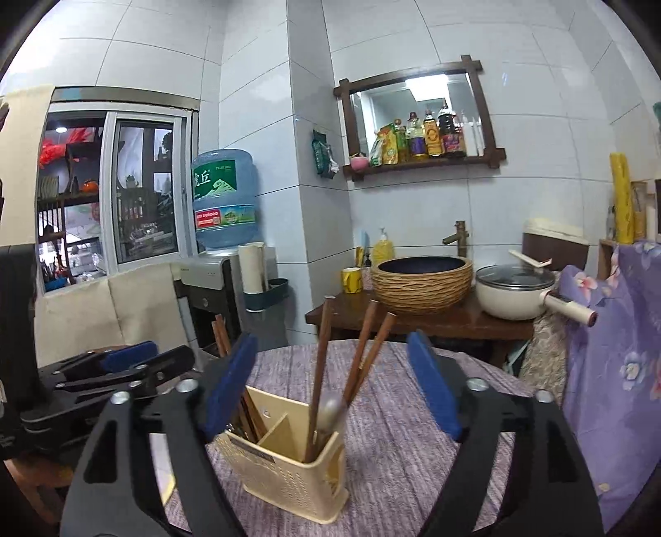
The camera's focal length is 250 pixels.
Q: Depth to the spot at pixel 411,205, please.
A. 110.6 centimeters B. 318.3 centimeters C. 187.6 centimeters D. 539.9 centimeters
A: A
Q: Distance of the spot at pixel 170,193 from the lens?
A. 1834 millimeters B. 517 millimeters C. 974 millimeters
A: C
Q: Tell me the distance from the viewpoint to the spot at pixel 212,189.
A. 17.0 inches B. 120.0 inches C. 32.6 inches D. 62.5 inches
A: C
